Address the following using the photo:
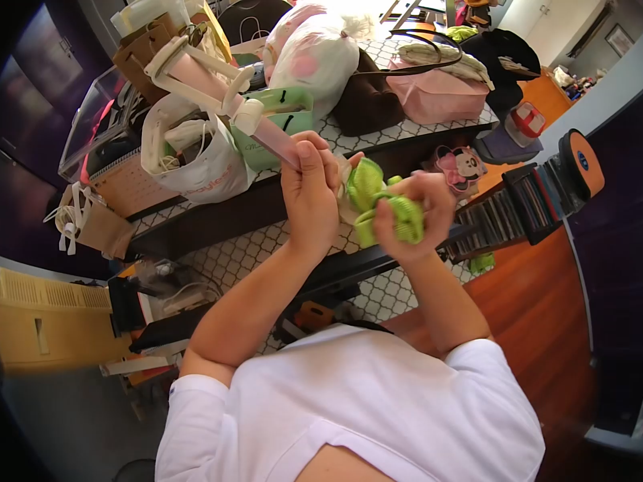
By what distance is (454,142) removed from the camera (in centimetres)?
75.5

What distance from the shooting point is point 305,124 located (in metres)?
0.402

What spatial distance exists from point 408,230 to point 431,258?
8.3 cm

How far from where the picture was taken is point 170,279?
2.229ft

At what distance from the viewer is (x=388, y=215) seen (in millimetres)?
218

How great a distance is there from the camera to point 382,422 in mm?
167

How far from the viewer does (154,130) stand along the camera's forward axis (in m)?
0.342

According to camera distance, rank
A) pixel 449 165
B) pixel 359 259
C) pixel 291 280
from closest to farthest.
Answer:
pixel 291 280
pixel 359 259
pixel 449 165

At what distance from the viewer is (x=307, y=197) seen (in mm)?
219

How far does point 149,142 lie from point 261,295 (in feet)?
1.099

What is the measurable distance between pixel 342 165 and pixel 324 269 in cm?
21.6

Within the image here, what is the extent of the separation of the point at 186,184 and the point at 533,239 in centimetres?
73.8

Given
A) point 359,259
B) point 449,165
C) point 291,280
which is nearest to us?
point 291,280

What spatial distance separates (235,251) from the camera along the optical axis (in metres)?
0.871

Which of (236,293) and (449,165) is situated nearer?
(236,293)

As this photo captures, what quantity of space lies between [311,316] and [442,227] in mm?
467

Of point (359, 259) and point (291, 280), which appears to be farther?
point (359, 259)

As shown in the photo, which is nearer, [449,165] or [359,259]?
[359,259]

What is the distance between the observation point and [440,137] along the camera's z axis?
2.454 ft

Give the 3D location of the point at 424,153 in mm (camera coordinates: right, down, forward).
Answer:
(354, -306, 769)

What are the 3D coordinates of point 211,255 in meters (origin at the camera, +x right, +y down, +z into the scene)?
(-0.414, 0.057, 0.862)

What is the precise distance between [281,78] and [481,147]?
2.405ft

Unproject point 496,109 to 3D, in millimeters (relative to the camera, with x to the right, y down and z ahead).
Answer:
(723, -557, 732)
